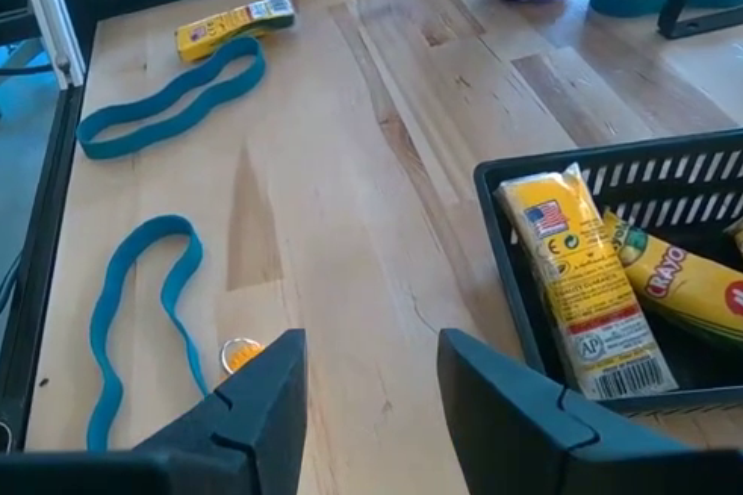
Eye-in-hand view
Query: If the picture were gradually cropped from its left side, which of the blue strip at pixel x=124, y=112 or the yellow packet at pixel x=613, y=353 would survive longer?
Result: the yellow packet
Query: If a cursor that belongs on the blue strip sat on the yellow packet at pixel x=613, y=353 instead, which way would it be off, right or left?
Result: right
